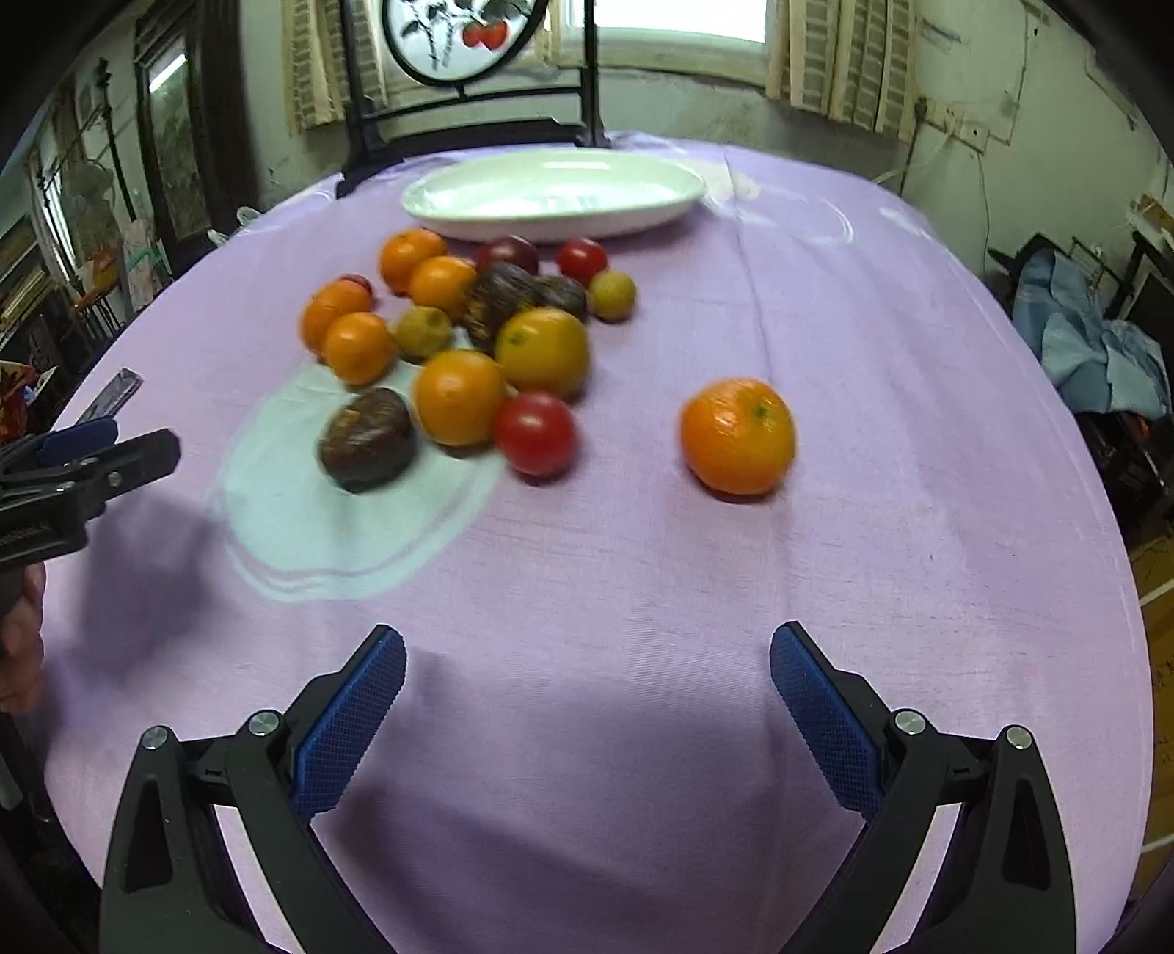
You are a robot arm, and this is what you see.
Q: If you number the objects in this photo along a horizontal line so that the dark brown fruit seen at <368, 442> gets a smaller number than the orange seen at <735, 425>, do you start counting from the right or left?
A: left
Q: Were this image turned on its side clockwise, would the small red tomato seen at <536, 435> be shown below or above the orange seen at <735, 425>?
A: above
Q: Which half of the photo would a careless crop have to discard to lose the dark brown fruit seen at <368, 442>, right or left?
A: left
